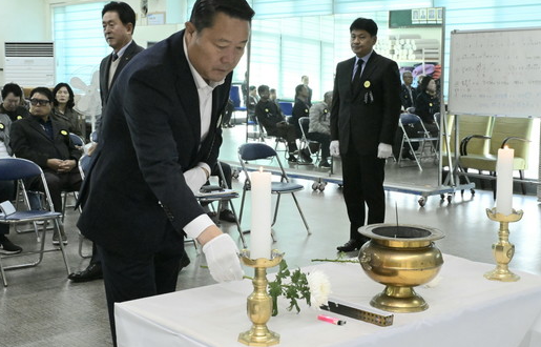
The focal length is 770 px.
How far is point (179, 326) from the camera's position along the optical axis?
1652 millimetres

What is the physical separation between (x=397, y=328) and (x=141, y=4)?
12399 mm

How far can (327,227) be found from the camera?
21.7 ft

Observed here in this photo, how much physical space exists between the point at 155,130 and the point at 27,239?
15.8ft

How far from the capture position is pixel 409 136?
8.55 metres

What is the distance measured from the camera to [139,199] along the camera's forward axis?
2000 mm

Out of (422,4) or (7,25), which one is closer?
(422,4)

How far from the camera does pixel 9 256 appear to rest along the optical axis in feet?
17.8

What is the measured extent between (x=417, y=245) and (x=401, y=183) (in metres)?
6.70

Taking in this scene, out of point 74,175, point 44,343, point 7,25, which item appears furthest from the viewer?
point 7,25

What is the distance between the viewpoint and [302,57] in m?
9.32

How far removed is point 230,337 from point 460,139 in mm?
7728

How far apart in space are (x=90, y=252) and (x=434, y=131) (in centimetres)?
413

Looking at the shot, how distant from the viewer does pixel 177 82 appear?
74.8 inches

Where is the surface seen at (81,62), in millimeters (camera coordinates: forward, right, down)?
(15186, -3692, -2165)

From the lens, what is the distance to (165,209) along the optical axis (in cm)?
188

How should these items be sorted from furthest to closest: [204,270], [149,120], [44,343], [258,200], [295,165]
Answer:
[295,165], [204,270], [44,343], [149,120], [258,200]

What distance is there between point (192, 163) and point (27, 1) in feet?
47.0

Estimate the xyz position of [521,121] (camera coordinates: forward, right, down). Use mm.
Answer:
(8372, 2731, -565)

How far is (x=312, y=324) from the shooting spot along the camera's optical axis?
66.9 inches

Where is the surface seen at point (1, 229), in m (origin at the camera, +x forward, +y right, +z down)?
(5.70, -1.96, 0.41)

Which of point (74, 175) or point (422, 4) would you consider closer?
point (74, 175)

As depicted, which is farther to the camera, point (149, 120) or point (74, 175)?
point (74, 175)
